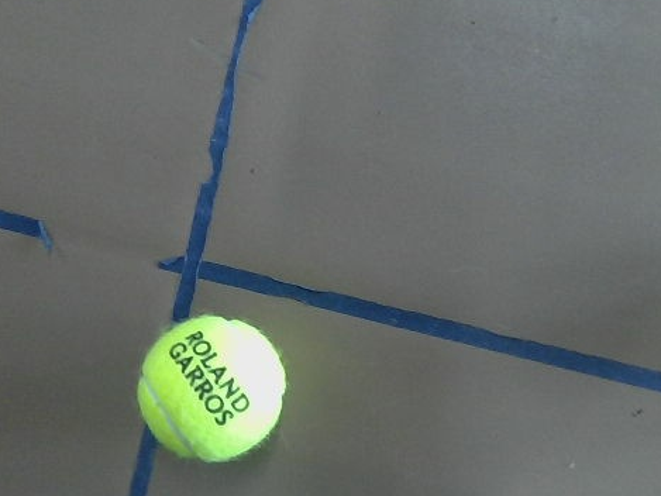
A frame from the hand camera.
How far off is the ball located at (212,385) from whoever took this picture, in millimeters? I'd estimate 296 millimeters.
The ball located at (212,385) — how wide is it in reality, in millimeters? Around 67 millimeters, I'd say.
